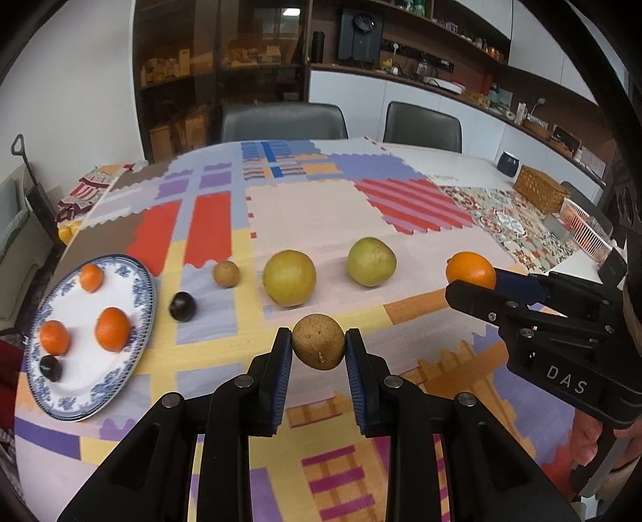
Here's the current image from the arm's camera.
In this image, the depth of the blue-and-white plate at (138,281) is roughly 21.9 centimeters.
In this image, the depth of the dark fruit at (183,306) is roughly 19.6 centimeters.
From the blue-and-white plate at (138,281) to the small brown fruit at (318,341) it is 22.8 centimeters.
